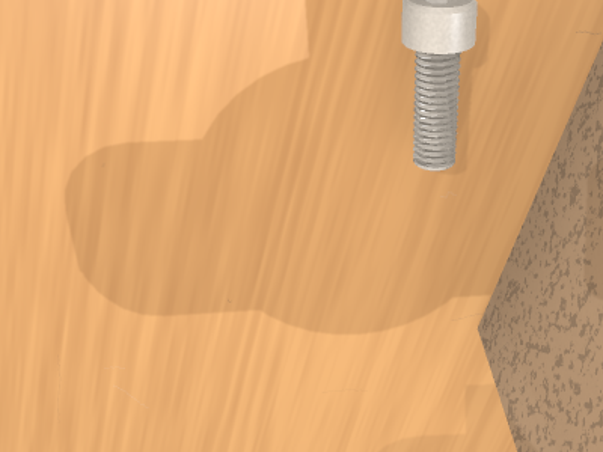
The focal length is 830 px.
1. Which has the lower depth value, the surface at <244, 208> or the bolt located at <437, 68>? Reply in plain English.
The nearer one is the bolt located at <437, 68>.
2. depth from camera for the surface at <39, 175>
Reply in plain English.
Roughly 7.8 inches.
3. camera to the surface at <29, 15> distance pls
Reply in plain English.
7.1 inches, roughly.
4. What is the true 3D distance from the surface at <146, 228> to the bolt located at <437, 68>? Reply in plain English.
Close to 3.2 inches.
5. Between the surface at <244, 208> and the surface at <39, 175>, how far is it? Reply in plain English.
They're about 1.8 inches apart.
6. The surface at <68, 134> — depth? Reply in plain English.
About 7.6 inches from the camera.
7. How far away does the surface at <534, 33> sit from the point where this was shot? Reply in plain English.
Approximately 7.2 inches.
